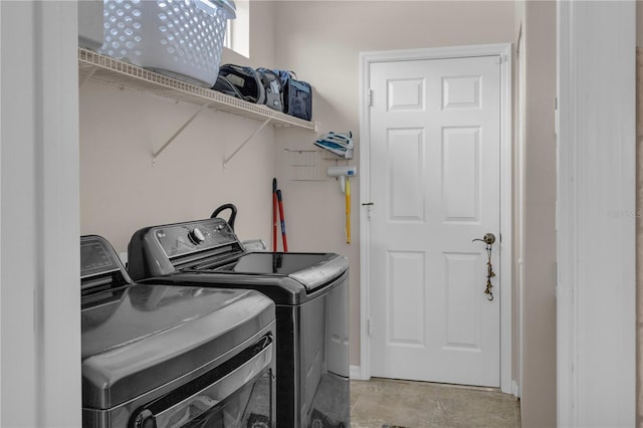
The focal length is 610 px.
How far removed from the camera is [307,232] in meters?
3.98

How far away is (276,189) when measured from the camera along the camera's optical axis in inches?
157

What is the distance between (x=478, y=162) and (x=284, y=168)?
48.5 inches

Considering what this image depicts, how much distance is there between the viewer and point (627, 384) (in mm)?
780

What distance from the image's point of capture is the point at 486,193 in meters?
3.68

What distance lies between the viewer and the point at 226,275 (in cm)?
204

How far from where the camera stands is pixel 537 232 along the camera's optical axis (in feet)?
8.63

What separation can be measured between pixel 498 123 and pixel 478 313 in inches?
45.5

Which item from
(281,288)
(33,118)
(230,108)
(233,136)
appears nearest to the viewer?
(33,118)

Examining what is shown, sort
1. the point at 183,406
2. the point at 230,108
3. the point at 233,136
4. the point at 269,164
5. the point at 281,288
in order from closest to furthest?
the point at 183,406 → the point at 281,288 → the point at 230,108 → the point at 233,136 → the point at 269,164

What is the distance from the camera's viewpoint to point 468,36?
12.1ft

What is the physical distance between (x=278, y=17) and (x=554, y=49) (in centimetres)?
198

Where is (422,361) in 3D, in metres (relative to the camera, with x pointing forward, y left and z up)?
(3.81, -0.63, -0.92)

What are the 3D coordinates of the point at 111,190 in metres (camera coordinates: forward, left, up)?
(2.31, 0.79, 0.09)

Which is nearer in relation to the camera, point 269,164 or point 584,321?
point 584,321

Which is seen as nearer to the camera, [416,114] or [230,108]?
[230,108]

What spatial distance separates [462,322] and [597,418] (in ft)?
9.88

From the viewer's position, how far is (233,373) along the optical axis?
1.45 m

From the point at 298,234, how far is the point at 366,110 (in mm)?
910

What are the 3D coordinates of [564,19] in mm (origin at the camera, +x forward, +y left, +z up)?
(846, -336, 269)

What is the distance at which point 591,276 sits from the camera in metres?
0.78

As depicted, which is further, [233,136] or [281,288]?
[233,136]

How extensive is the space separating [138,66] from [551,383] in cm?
207
